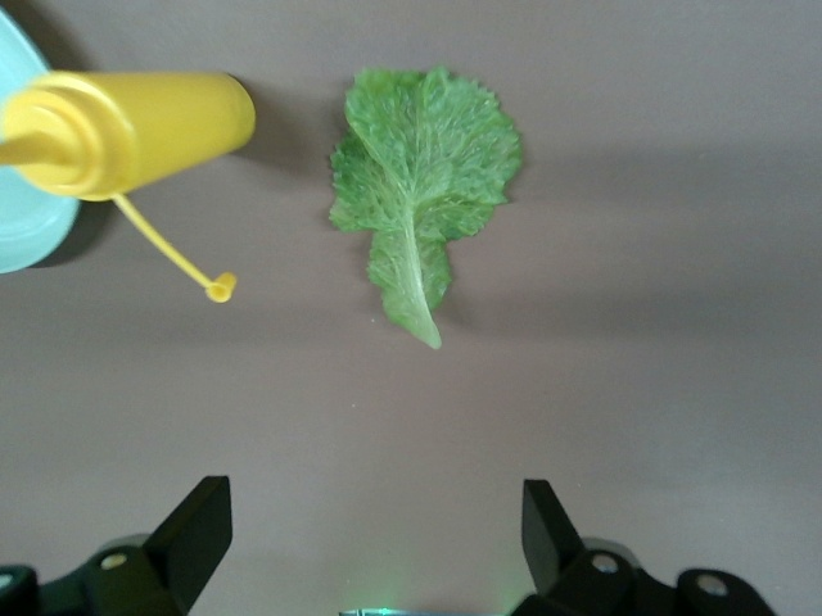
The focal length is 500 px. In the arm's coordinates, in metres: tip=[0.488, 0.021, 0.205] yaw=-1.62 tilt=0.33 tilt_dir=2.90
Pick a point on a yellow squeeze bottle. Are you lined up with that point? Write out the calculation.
Yellow squeeze bottle: at (90, 135)
Where the gripper would land: (412, 285)
Error right in the picture ≈ -0.109 m
Error up in the picture ≈ 0.106 m
Picture right, in the arm's axes = (cos(yaw), sin(yaw)) = (cos(-1.62), sin(-1.62)) = (-0.049, -0.999)
Picture up, in the arm's axes = (-sin(yaw), cos(yaw)) = (0.999, -0.049)
Move = error right × picture right + error up × picture up = -0.109 × (-0.049, -0.999) + 0.106 × (0.999, -0.049) = (0.111, 0.104) m
Goal = tip + move = (0.488, 0.021) + (0.111, 0.104) = (0.599, 0.125) m
Distance to move = √(0.111² + 0.104²) = 0.152 m
Lined up (within 0.02 m)? 0.152 ≥ 0.02, so no
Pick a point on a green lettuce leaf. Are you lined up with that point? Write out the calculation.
Green lettuce leaf: at (424, 163)
Where the gripper would land: (412, 285)
Error right in the picture ≈ 0.007 m
Error up in the picture ≈ 0.075 m
Picture right, in the arm's axes = (cos(yaw), sin(yaw)) = (cos(-1.62), sin(-1.62)) = (-0.049, -0.999)
Picture up, in the arm's axes = (-sin(yaw), cos(yaw)) = (0.999, -0.049)
Move = error right × picture right + error up × picture up = 0.007 × (-0.049, -0.999) + 0.075 × (0.999, -0.049) = (0.075, -0.011) m
Goal = tip + move = (0.488, 0.021) + (0.075, -0.011) = (0.563, 0.010) m
Distance to move = √(0.075² + (-0.011)²) = 0.076 m
Lined up (within 0.02 m)? 0.076 ≥ 0.02, so no
